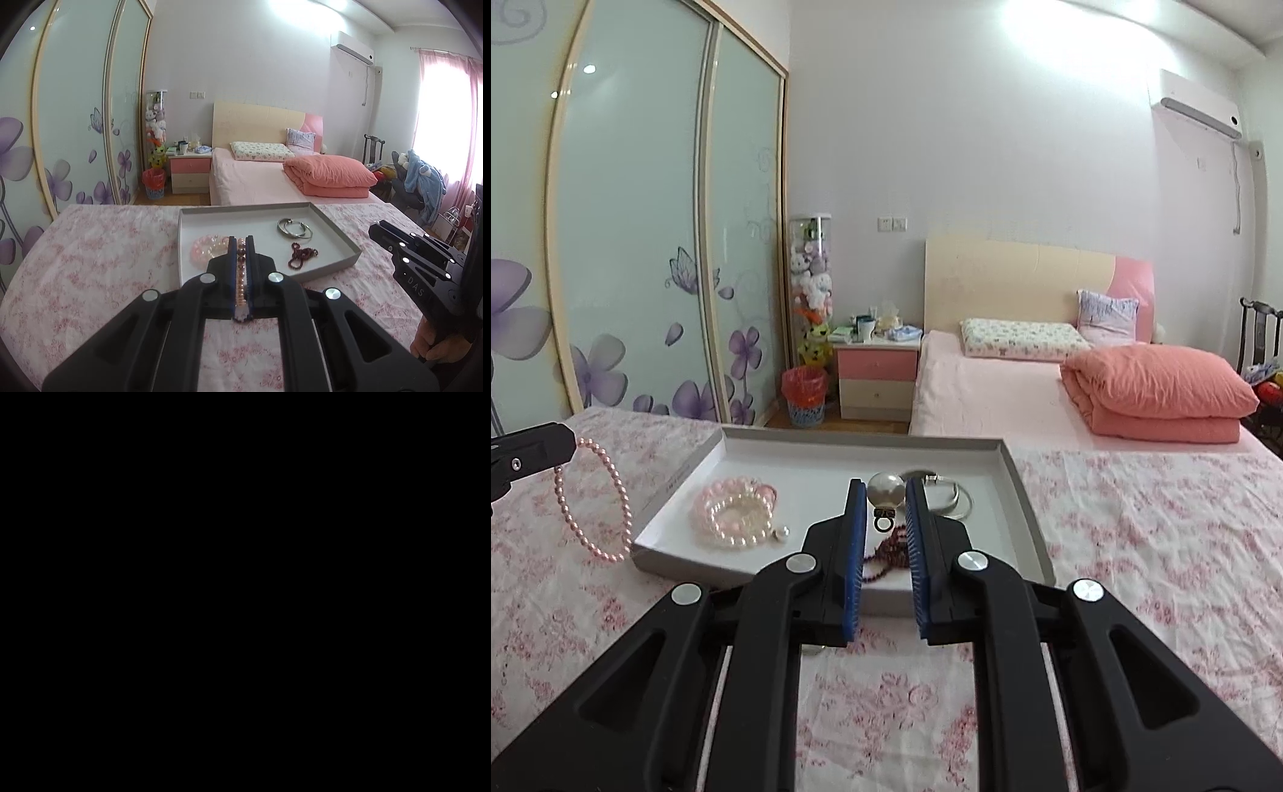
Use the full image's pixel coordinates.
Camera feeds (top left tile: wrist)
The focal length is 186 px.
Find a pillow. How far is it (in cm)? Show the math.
Location: (261, 151)
Opposite edges: (231, 150), (293, 153)
Span in the image = sqrt((293 - 231)^2 + (153 - 150)^2) = 62 px
Actual span: about 67.6 cm
Depth = focal length * actual span / span in the image = 186 * 67.6 / 62 = 202.8 cm
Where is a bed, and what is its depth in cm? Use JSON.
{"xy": [257, 181], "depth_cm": 142.2}
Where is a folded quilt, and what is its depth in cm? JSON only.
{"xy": [329, 176], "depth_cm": 120.6}
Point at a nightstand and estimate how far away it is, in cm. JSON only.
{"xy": [190, 172], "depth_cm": 194.9}
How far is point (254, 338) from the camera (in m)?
0.183
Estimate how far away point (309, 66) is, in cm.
192.6
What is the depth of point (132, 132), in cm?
168.3
